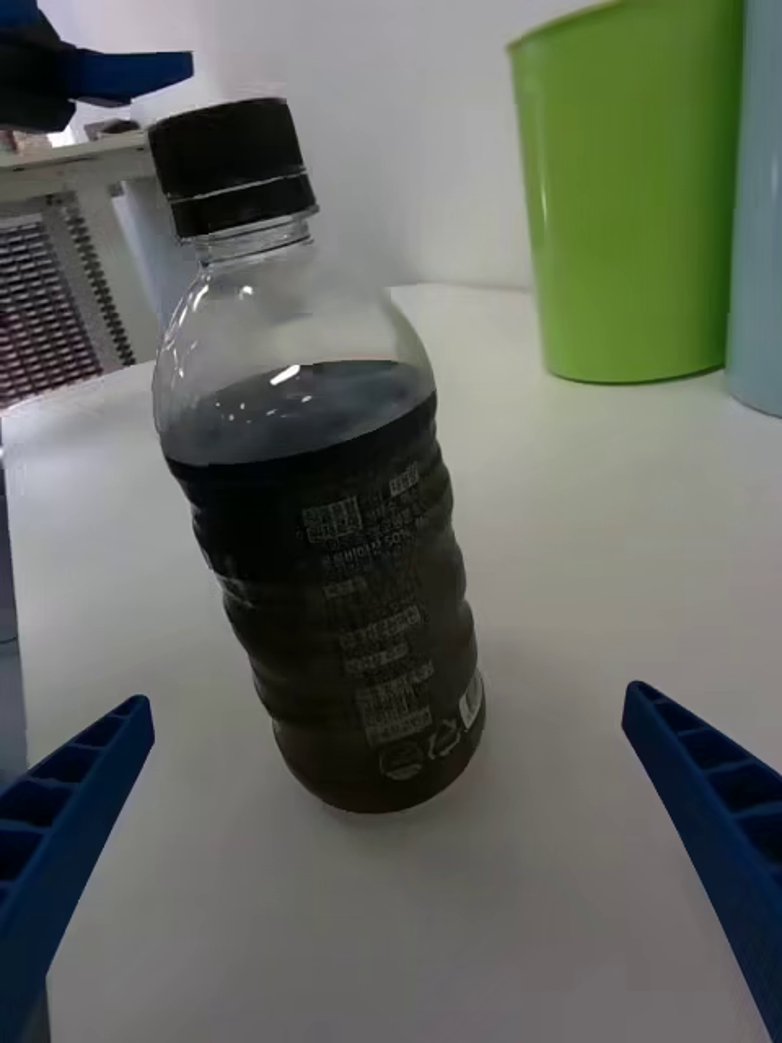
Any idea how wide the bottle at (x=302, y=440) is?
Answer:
Measured across, the bottle at (x=302, y=440) comes to 6.0 cm.
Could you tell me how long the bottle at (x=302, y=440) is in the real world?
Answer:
The real-world length of the bottle at (x=302, y=440) comes to approximately 17.8 cm.
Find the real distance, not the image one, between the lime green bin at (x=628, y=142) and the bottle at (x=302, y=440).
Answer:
Straight-line distance, the lime green bin at (x=628, y=142) to the bottle at (x=302, y=440): 36.2 cm.
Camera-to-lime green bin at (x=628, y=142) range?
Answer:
From the lens, the lime green bin at (x=628, y=142) is about 37.8 cm away.
